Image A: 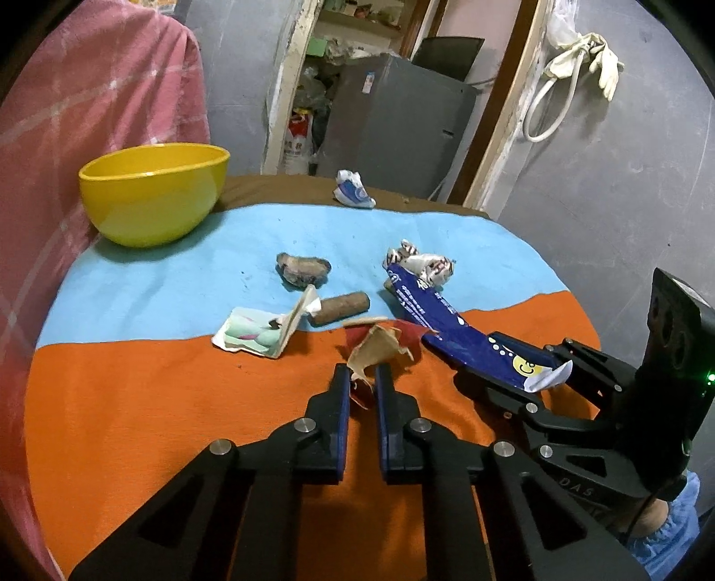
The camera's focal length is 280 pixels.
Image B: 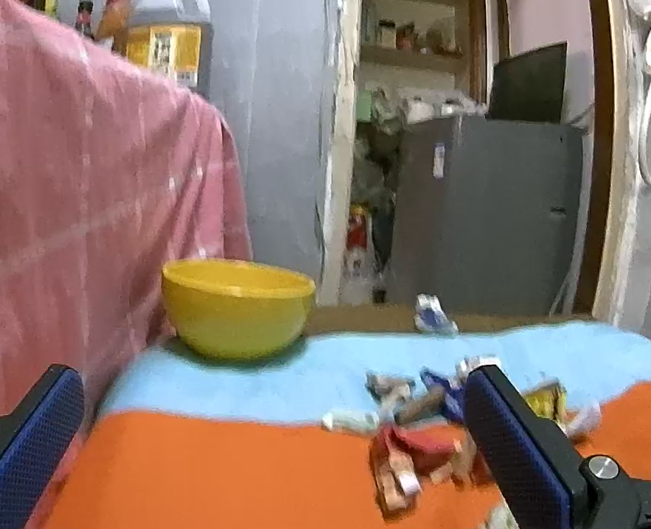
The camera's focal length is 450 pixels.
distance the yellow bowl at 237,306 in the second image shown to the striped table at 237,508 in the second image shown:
17 cm
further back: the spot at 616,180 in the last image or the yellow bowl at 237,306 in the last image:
The spot at 616,180 in the last image
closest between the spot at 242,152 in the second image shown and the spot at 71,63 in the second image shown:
The spot at 71,63 in the second image shown
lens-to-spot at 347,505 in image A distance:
9 cm
